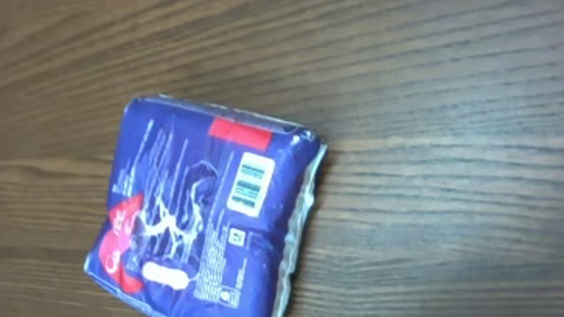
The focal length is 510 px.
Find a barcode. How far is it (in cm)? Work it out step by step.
Location: (250, 184)
Edges: (242, 212), (260, 156)
Size in the image = sqrt((260 - 242)**2 + (212 - 156)**2) = 59 px
Physical size ~ 3.3 cm
Distance from the camera = focal length * physical size / size in the image = 510 * 3.3 / 59 = 28.5 cm
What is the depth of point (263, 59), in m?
0.349
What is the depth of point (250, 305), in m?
0.278
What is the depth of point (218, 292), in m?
0.282
